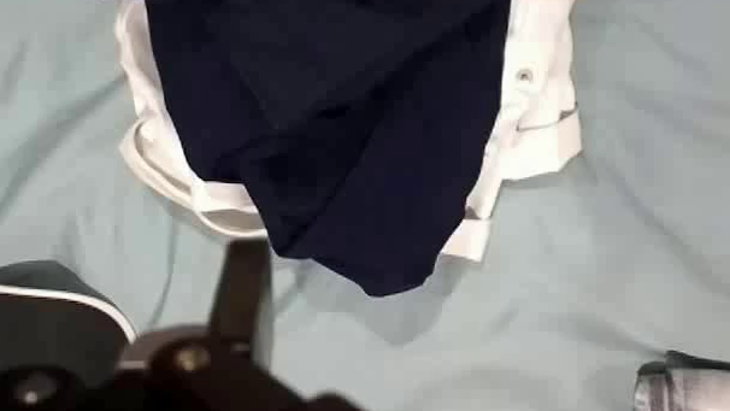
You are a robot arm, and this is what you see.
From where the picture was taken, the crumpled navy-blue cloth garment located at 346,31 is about 44 centimetres away.
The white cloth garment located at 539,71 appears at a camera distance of 50 centimetres.
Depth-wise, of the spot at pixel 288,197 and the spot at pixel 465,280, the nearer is the spot at pixel 288,197.
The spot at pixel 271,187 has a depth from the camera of 48 centimetres.
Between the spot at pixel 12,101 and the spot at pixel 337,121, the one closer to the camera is the spot at pixel 337,121.
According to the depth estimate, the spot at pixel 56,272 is 61 centimetres from the camera.
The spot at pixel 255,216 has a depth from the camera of 51 centimetres.
